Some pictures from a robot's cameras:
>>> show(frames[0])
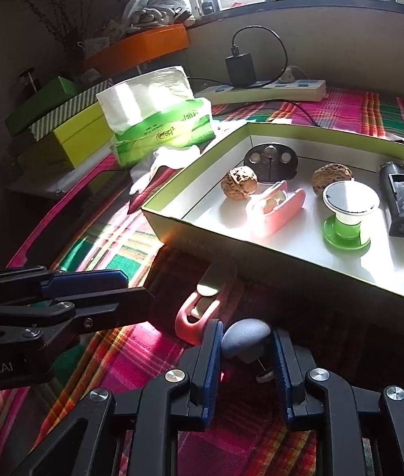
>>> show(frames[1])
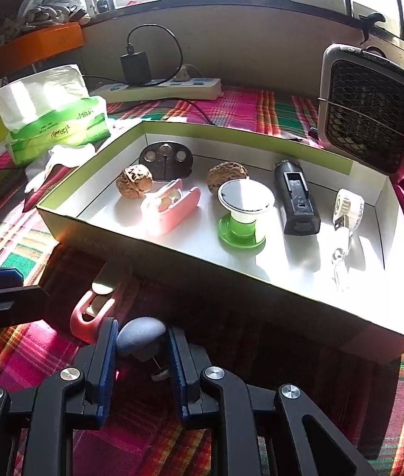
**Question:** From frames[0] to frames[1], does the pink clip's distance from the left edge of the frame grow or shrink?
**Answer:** shrink

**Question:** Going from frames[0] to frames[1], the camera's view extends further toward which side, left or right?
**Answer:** right

